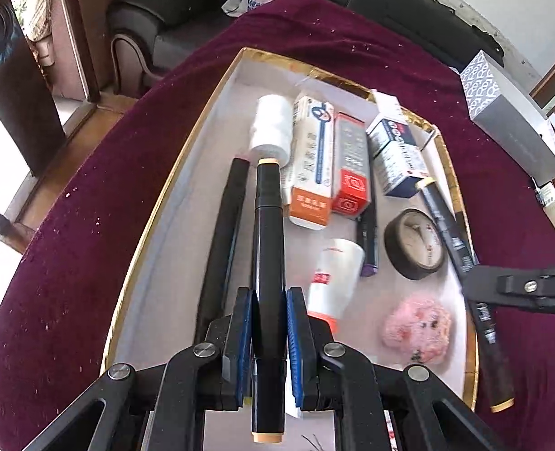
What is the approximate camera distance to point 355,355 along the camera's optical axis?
76mm

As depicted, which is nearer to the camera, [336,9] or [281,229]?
[281,229]

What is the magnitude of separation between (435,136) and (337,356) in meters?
0.28

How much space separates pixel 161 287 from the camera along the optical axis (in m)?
0.15

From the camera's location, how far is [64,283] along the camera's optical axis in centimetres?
12.4

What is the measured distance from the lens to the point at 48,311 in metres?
0.11

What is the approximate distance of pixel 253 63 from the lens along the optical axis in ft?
0.75

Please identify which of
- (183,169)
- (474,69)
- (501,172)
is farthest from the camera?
(474,69)

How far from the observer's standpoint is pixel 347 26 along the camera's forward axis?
427 mm

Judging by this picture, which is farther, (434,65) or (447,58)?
(447,58)

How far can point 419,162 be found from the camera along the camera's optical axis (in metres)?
0.22

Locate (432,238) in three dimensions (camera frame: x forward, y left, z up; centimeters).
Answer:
(21.6, -13.6, -1.2)

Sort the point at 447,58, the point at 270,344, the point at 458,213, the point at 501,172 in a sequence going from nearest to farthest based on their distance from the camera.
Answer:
1. the point at 270,344
2. the point at 458,213
3. the point at 501,172
4. the point at 447,58

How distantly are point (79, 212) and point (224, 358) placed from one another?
141 mm

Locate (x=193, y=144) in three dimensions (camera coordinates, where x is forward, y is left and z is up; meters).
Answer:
(0.162, 0.052, 0.051)

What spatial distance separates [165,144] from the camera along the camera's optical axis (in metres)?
0.19

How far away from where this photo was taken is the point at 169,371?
0.07 metres

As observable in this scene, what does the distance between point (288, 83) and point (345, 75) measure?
12.2 centimetres

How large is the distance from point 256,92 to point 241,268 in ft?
0.56

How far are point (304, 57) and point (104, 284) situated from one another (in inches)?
12.76

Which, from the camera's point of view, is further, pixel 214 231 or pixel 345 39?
pixel 345 39

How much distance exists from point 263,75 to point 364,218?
0.16 metres

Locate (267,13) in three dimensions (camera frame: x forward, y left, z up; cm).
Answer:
(33.8, 1.1, 33.0)
